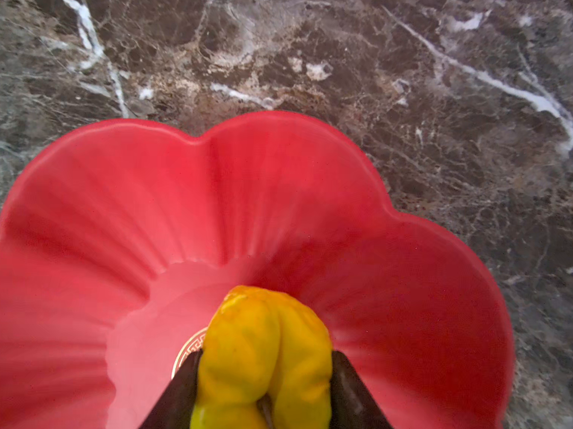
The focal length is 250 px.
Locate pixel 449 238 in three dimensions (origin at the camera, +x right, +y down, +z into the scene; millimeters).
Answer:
(67, 10, 112)

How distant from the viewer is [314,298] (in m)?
0.146

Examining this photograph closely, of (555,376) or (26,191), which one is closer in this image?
(26,191)

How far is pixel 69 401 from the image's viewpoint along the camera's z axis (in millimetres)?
119

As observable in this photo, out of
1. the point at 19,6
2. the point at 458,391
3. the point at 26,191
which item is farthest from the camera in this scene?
the point at 19,6

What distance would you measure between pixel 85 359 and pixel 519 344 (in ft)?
0.822

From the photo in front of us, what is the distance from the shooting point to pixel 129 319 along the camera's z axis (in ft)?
0.442

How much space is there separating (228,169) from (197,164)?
0.047 feet

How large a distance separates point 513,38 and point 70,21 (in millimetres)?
286

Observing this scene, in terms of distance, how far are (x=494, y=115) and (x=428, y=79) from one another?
0.156 feet

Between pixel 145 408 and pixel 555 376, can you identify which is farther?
pixel 555 376

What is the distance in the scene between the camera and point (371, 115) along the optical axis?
0.550ft

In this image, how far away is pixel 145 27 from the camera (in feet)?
0.502

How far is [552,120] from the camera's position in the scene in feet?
0.598

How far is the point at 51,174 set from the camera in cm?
9.6

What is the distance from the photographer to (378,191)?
11.1 cm

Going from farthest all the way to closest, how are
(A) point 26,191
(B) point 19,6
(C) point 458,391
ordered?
(B) point 19,6 → (C) point 458,391 → (A) point 26,191

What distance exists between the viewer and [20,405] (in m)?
0.106

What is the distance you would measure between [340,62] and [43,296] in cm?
20.6

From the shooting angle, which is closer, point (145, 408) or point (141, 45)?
point (145, 408)

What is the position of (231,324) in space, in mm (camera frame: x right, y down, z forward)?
(-18, 33, 79)

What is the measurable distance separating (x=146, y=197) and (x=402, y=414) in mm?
159

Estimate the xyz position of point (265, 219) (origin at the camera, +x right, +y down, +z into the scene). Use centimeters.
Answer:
(-1.2, 0.3, 13.6)
